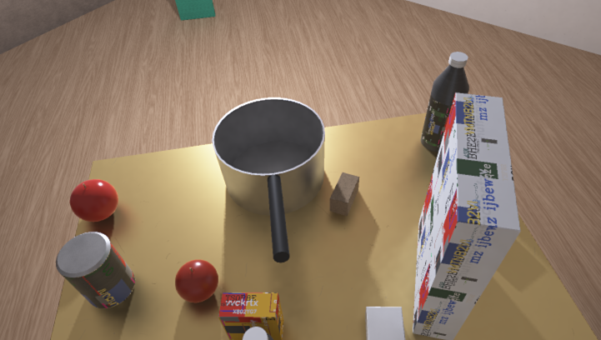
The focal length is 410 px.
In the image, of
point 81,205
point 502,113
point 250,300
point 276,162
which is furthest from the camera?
point 276,162

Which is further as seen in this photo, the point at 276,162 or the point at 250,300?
the point at 276,162

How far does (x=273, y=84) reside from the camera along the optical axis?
98.55 inches

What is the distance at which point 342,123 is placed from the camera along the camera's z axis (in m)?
2.238

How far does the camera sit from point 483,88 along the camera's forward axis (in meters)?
2.380

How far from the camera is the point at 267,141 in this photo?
2.887 ft

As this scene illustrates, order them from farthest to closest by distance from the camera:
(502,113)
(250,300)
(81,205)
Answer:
(81,205) > (250,300) > (502,113)

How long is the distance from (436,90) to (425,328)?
16.39 inches

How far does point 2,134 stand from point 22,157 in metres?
0.257

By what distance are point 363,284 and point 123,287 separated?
1.221 feet

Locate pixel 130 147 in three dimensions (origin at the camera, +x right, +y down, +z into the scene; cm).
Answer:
(-88.8, -12.0, 219.8)

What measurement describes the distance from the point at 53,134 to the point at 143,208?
1855 millimetres

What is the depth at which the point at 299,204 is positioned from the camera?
0.756 m

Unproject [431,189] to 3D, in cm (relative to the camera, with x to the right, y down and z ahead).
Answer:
(19.9, 3.0, 62.0)

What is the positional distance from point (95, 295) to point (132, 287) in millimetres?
62

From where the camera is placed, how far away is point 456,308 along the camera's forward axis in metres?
0.515

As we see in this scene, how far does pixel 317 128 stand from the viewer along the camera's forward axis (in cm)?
78.6

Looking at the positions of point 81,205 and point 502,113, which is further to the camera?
point 81,205

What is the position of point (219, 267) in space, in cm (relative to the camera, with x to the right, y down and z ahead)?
(-13.4, 16.3, 69.2)

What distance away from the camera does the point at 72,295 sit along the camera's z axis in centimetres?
67.4

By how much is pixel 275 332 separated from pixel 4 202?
6.408 feet

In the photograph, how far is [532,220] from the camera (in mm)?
1758
